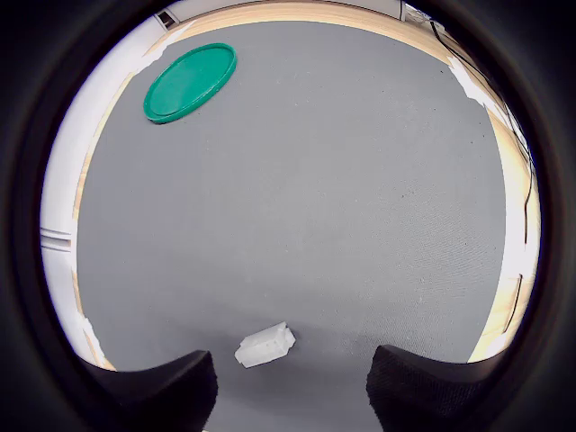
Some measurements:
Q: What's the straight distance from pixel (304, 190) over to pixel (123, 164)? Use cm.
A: About 14.5 cm.
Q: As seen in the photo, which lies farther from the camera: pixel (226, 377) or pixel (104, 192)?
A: pixel (104, 192)
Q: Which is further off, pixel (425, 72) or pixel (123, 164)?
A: Pixel (123, 164), by depth.
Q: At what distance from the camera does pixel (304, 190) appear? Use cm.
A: Maybe 12.8 cm.
